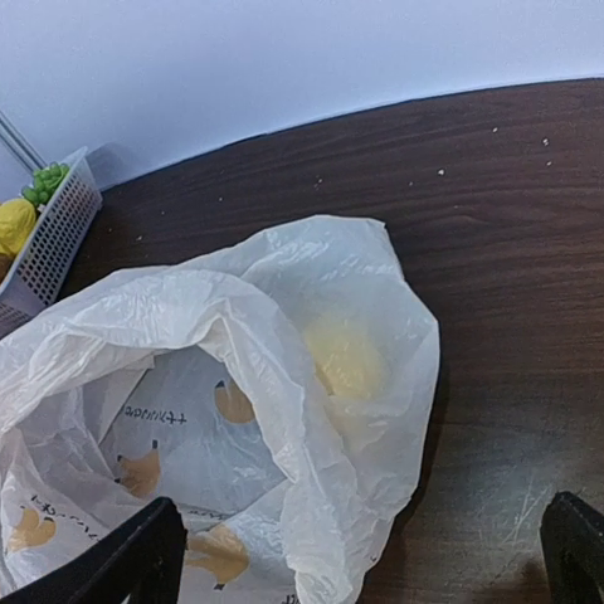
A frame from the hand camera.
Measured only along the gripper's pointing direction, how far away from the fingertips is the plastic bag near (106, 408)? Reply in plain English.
The plastic bag is 230 millimeters ahead.
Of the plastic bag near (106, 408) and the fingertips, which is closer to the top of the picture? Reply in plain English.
The plastic bag near (106, 408) is nearer the top of the picture than the fingertips.
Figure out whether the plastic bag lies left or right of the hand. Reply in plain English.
Left for the plastic bag.
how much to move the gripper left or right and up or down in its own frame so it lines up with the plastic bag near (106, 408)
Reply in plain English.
Go 253 millimeters left and 160 millimeters down.
